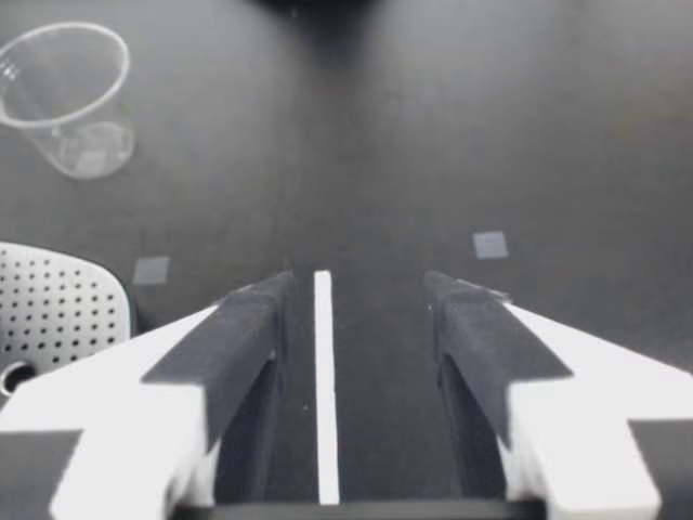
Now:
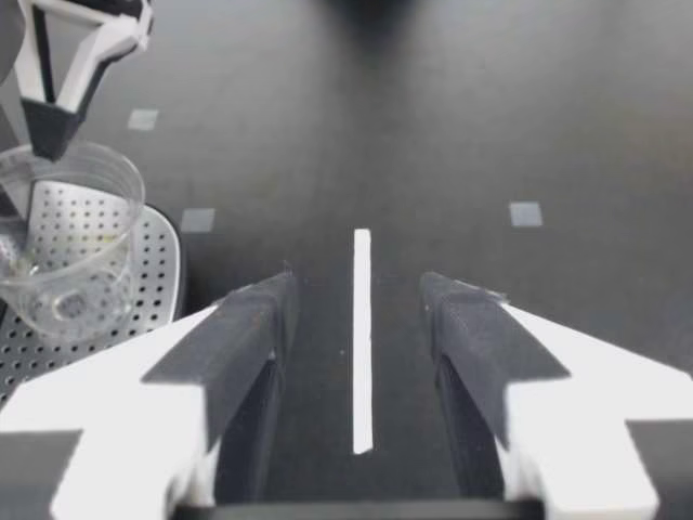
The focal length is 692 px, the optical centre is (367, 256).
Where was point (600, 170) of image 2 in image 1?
[566, 192]
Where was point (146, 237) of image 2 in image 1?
[94, 299]
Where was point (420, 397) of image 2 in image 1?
[387, 450]
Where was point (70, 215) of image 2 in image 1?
[15, 278]
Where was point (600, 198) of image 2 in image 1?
[567, 223]
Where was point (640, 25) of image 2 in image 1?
[604, 31]
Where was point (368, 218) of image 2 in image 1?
[328, 258]
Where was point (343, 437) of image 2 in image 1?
[308, 499]
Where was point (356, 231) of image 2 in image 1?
[316, 273]
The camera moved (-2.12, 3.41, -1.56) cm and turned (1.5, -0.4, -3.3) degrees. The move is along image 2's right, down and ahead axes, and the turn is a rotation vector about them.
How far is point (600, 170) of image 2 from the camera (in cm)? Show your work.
Same point in image 1: (566, 192)
Lens distortion: small
Without the rotation = (566, 192) rotated by (-1.5, 0.4, 3.3) degrees = (574, 222)
Shift in y = 222 - 170 = 52 px
Pixels from centre = 222 - 256 = -34 px
Depth = (focal length × move down - pixels from centre × move ahead) / shift = (692 × 3.41 - (-34) × (-1.56)) / 52 = (2359.72 - 53.04) / 52 = 2306.68 / 52 = 44.4 cm
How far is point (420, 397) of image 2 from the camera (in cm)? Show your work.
Same point in image 1: (387, 450)
Lens distortion: small
Without the rotation = (387, 450) rotated by (-1.5, 0.4, 3.3) degrees = (380, 471)
Shift in y = 471 - 397 = 74 px
Pixels from centre = 471 - 256 = 215 px
Depth = (focal length × move down - pixels from centre × move ahead) / shift = (692 × 3.41 - 215 × (-1.56)) / 74 = (2359.72 - (-335.4)) / 74 = 2695.12 / 74 = 36.4 cm
